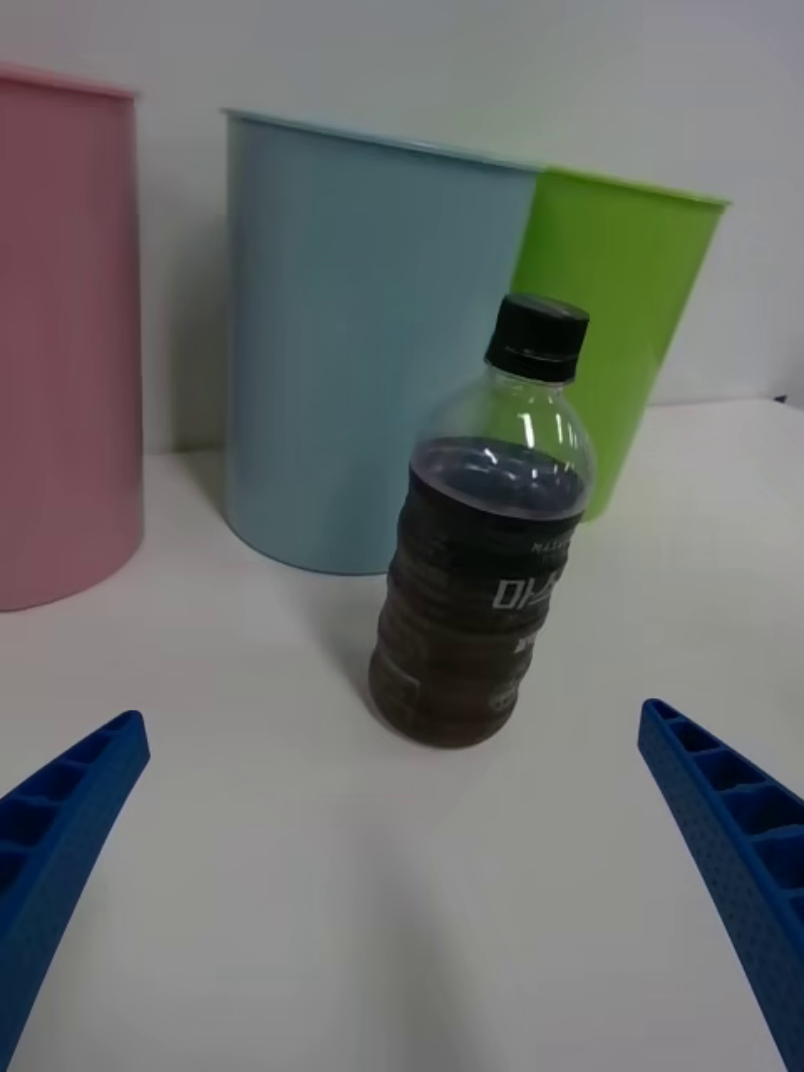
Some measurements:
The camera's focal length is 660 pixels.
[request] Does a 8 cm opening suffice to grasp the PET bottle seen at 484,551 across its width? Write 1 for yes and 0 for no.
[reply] 1
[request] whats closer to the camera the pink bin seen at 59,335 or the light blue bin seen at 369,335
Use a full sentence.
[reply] For the pink bin seen at 59,335 versus the light blue bin seen at 369,335, closer to the camera is the pink bin.
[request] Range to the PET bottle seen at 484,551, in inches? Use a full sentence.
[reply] In this image, the depth of the PET bottle seen at 484,551 is roughly 9 in.
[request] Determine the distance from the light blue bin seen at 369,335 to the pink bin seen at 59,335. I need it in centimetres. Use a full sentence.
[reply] The straight-line distance between the light blue bin seen at 369,335 and the pink bin seen at 59,335 is 13 cm.
